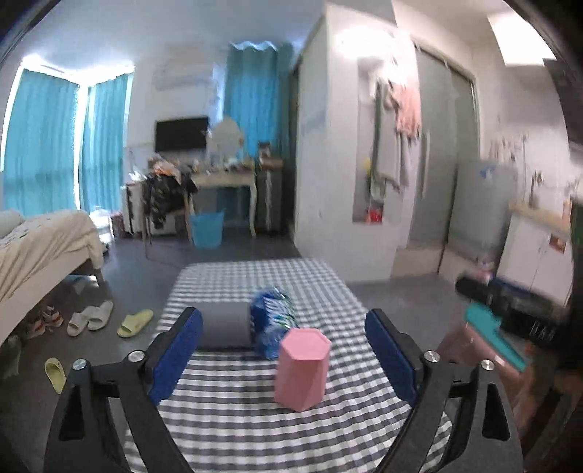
<question>Give the pixel coordinates of the grey cup. (Use "null" if it's out of view.)</question>
<answer>column 223, row 325</answer>
<question>I'm trying to figure out if the point at column 269, row 395 or the pink hexagonal cup is closer to the camera. Which? (Use "null" if it's out of view.)</question>
<answer>pink hexagonal cup</answer>
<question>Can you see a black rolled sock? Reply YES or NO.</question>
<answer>NO</answer>
